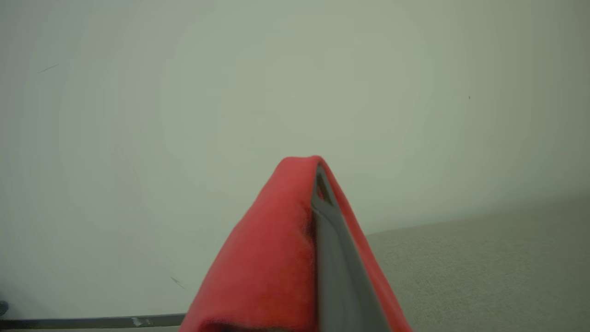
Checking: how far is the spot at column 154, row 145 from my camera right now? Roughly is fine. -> 22 inches from the camera.
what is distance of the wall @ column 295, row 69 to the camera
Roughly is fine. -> Roughly 20 inches.
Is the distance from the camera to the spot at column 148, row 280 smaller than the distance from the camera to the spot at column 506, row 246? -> No
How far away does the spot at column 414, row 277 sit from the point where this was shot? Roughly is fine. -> 14 inches, roughly.
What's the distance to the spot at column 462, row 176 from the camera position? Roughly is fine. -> 22 inches or so.
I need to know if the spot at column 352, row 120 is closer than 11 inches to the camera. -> No
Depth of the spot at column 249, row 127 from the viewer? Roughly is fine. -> Close to 21 inches.
